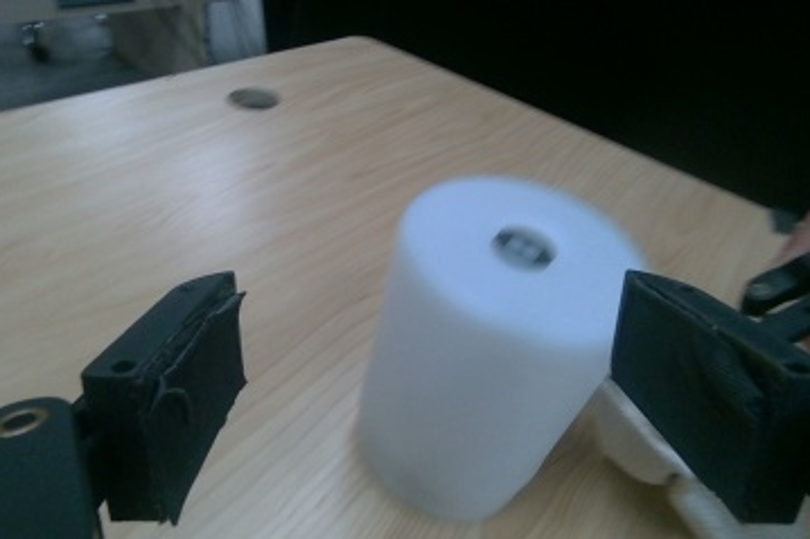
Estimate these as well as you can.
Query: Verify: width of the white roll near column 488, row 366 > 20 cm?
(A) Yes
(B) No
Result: B
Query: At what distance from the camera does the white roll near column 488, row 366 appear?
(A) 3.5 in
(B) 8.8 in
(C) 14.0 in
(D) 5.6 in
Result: D
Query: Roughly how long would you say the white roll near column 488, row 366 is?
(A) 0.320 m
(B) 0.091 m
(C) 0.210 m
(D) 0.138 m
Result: D
